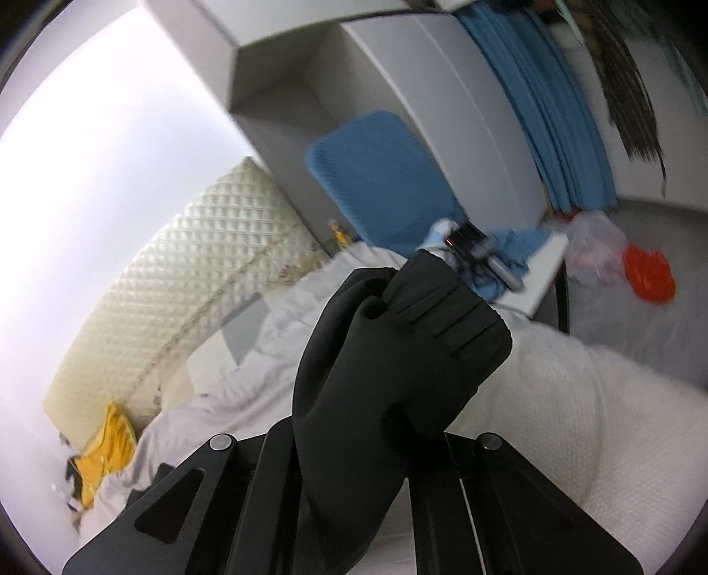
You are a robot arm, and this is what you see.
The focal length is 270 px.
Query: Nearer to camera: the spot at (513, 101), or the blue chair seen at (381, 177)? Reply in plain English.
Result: That would be the blue chair seen at (381, 177).
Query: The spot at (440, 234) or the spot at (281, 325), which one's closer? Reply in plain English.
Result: The closer one is the spot at (281, 325).
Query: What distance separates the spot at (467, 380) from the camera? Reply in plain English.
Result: Close to 6.3 cm.
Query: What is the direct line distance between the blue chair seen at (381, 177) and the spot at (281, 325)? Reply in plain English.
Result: Just about 47.0 cm.
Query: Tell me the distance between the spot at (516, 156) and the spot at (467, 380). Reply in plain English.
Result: Approximately 138.7 cm.
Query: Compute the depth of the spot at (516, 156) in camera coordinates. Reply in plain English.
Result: 100.2 cm from the camera.
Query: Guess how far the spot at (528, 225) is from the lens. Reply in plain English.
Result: It's 113.4 cm away.
